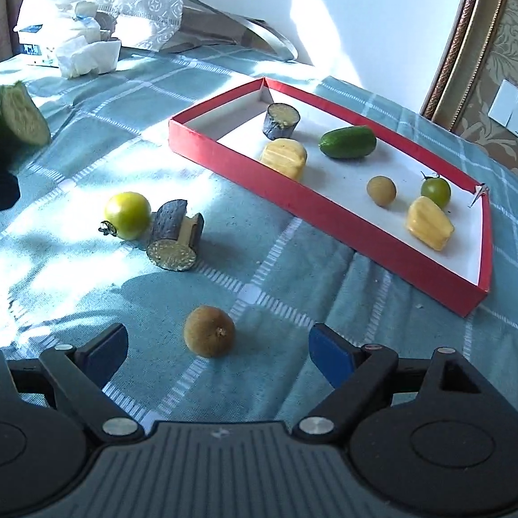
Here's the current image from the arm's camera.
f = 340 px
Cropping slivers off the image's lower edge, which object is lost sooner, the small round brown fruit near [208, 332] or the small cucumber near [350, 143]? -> the small round brown fruit
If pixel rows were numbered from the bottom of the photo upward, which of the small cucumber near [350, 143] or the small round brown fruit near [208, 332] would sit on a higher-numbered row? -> the small cucumber
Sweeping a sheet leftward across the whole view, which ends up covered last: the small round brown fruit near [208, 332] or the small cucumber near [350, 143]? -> the small round brown fruit
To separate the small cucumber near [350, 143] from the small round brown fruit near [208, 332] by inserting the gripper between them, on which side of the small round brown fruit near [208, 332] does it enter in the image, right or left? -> right
